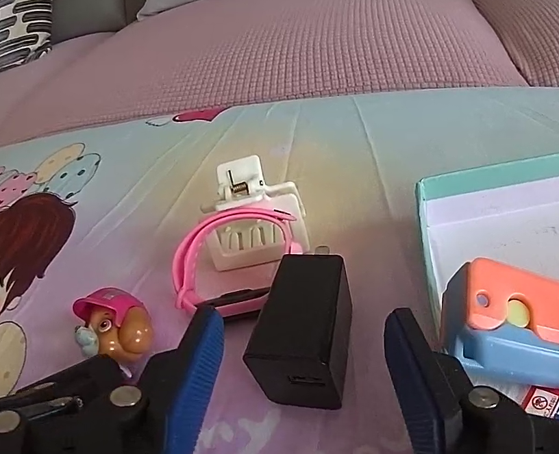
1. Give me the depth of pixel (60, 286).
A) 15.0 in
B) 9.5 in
B) 9.5 in
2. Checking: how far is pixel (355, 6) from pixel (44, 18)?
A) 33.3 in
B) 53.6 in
A) 33.3 in
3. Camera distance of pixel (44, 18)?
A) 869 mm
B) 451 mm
A) 869 mm
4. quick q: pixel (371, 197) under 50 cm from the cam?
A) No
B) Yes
B) Yes
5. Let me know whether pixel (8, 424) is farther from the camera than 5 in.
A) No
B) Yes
A) No
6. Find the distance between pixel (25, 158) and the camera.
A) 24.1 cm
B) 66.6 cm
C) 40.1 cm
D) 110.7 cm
C) 40.1 cm
